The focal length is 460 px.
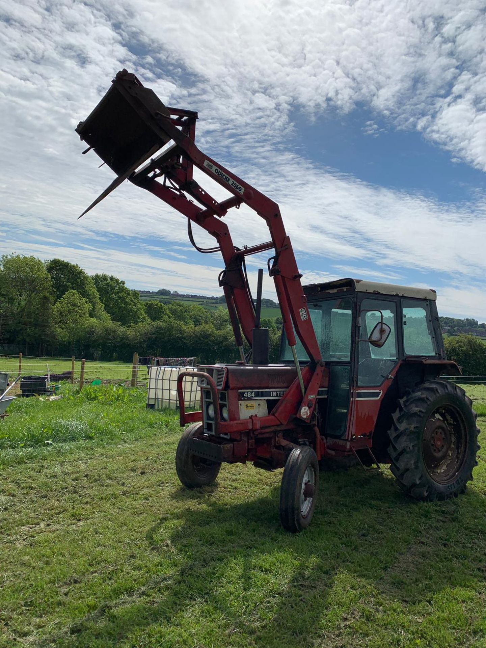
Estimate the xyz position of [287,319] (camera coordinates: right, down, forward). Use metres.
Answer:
(0.48, -0.05, 5.06)

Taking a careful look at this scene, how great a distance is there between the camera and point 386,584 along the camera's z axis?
3.59m

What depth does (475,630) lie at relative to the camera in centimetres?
306

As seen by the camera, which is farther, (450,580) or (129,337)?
(129,337)

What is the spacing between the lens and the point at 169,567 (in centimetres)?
371

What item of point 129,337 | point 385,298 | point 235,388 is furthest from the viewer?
point 129,337

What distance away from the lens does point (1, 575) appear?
3557 mm

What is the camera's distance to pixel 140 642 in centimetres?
285

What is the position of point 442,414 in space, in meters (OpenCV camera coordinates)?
(2.56, 1.17, 5.95)

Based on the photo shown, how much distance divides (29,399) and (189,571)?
10.0m

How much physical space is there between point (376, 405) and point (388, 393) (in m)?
0.38

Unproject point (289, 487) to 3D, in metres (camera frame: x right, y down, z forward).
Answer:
(0.44, 1.55, 4.38)

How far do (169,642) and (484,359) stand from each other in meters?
28.4

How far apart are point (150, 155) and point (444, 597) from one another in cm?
442

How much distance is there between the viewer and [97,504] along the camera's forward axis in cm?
511

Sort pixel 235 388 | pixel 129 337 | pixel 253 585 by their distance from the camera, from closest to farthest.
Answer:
pixel 253 585 → pixel 235 388 → pixel 129 337

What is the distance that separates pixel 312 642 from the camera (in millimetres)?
2908

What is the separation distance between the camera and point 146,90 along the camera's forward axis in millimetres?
4195

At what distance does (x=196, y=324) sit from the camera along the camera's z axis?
67.2 metres

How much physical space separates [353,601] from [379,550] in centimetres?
89

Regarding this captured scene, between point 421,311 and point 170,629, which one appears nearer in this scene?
point 170,629

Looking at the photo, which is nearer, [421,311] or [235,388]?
[235,388]

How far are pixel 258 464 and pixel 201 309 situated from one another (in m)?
74.0
